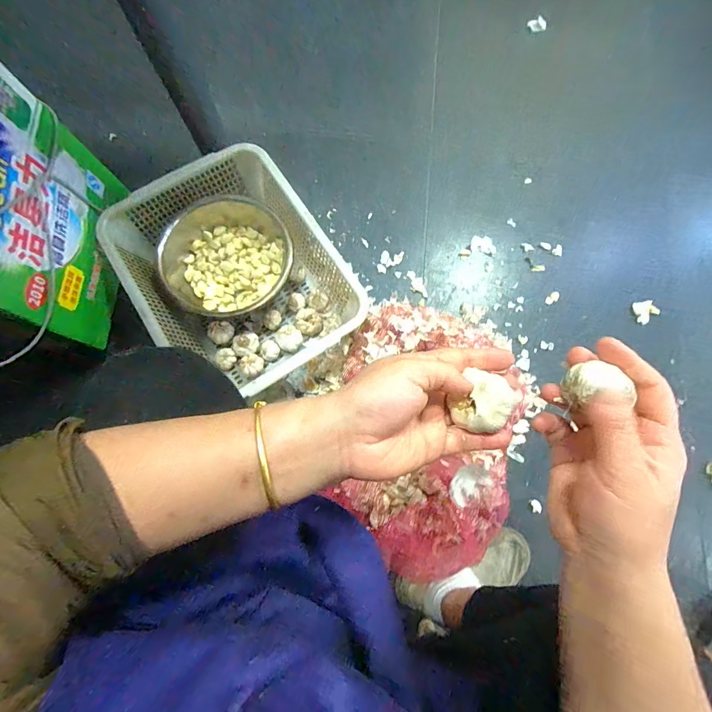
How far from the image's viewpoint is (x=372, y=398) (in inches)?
9.14

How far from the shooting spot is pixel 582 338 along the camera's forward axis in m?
0.830

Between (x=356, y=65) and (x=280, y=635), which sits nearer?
(x=280, y=635)

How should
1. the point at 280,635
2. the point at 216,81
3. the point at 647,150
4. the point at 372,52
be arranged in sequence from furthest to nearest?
the point at 647,150 > the point at 372,52 > the point at 216,81 > the point at 280,635

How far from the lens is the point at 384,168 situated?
0.912 m

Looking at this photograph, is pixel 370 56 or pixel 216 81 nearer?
pixel 216 81

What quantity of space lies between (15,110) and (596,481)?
0.896 m

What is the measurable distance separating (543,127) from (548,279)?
41.0 cm

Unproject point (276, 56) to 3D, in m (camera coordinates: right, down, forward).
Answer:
(-0.173, -0.649, 0.789)

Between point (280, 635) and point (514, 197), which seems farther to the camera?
point (514, 197)

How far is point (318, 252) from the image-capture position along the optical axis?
0.793 meters

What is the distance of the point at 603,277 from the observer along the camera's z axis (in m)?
0.859

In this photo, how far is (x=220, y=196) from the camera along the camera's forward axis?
793 millimetres

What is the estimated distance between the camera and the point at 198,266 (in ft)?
2.619

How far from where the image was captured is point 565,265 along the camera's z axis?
85.5cm

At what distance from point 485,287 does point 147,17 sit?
79.9 centimetres

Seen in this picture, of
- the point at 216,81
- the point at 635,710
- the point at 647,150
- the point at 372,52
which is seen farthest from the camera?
the point at 647,150

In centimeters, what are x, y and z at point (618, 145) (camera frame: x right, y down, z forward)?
(67.9, -54.3, 94.2)

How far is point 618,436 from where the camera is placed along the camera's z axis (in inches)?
8.37

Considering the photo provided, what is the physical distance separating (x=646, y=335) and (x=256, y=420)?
0.931 meters

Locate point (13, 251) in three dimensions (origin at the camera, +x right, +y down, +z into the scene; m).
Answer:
(-0.530, -0.162, 0.564)
